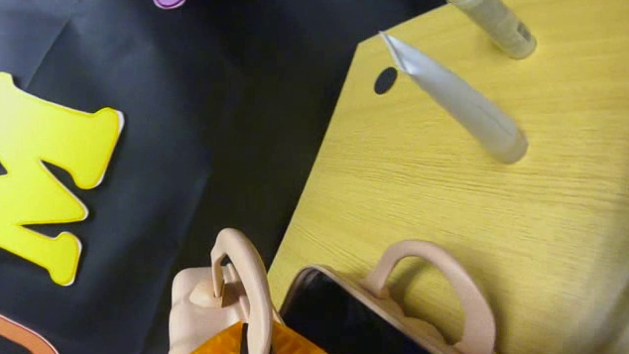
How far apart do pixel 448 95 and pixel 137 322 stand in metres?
0.536

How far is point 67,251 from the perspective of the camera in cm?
34.6

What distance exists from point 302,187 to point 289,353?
42.8 cm

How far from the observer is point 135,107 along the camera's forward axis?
0.391 metres

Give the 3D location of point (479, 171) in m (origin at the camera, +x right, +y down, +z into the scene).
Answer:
(0.146, -0.007, 0.250)

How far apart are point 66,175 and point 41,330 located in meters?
0.327

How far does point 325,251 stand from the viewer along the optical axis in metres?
0.400

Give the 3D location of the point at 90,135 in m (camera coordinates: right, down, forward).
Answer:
(-0.312, -0.072, 0.359)

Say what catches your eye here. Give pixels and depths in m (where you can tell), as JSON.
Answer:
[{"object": "white tube", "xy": [454, 99], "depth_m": 0.171}, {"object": "lid", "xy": [197, 315]}, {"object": "table", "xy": [577, 174]}]

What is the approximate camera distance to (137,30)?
0.376 meters

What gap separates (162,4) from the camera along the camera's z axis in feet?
1.266

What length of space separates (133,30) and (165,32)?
5.1 centimetres

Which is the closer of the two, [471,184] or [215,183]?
[471,184]

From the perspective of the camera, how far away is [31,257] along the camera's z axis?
317mm

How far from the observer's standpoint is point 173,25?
0.405 meters

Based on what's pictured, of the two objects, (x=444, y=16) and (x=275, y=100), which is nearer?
(x=444, y=16)

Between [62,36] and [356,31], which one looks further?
[356,31]

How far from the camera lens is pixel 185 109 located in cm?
42.6
